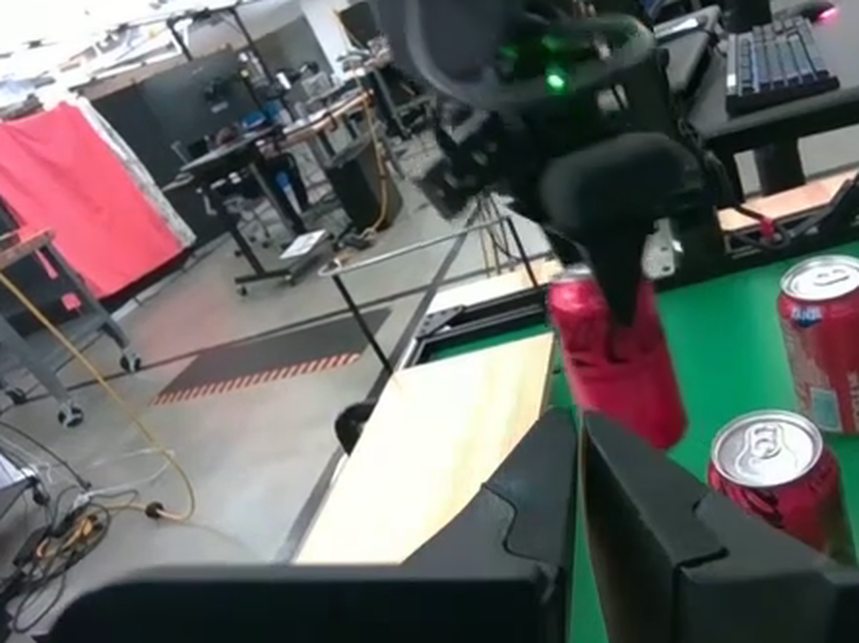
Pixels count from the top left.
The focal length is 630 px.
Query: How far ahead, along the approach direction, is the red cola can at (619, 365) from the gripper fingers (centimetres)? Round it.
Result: About 24 cm.
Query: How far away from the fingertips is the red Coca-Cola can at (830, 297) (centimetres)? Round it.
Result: 35 cm.
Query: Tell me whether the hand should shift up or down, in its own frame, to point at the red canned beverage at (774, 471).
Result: It's down in the gripper's frame.
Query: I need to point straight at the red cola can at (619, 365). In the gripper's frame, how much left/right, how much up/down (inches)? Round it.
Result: You'd move 2 in to the right and 4 in down.
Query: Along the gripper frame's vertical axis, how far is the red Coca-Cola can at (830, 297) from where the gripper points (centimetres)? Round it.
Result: Go 7 cm down.
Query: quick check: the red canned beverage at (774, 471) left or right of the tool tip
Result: Pretty sure it's right.
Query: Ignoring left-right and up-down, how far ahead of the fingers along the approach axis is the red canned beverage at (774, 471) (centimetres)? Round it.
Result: 16 cm ahead.
